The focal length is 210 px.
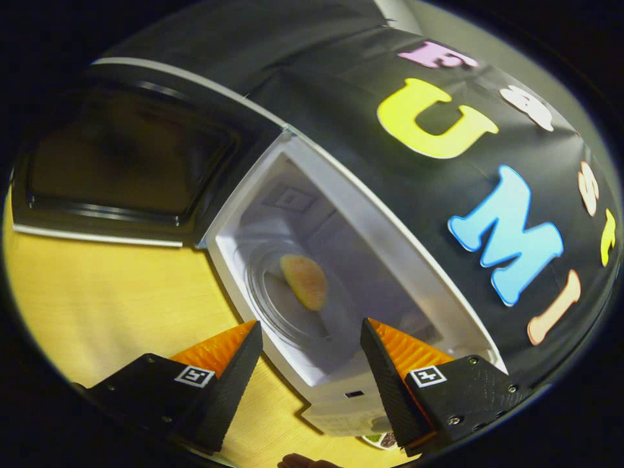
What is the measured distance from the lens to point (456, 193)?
1.430 feet

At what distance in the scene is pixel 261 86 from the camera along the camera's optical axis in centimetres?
53.5

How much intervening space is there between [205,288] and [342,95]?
2.297 feet

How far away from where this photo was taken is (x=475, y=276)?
1.326ft

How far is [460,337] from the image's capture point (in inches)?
4.30

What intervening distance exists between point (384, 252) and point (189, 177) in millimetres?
221

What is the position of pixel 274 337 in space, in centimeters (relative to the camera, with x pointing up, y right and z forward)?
(-13.9, -4.4, 21.5)

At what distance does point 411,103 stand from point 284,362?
750 millimetres

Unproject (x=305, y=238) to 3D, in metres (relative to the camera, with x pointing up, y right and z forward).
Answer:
(-0.011, -0.014, 0.459)

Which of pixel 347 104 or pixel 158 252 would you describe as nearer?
pixel 158 252

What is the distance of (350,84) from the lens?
0.51 m

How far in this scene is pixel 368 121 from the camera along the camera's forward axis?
52.4 cm

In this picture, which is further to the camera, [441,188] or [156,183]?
[441,188]

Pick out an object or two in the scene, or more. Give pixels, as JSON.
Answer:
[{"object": "microwave", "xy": [350, 279]}, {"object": "door", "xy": [122, 169]}, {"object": "food", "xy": [303, 281]}]

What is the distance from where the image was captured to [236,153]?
209 millimetres

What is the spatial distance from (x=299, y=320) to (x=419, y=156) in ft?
1.74

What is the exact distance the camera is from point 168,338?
15.3 cm

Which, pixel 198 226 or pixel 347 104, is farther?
pixel 347 104
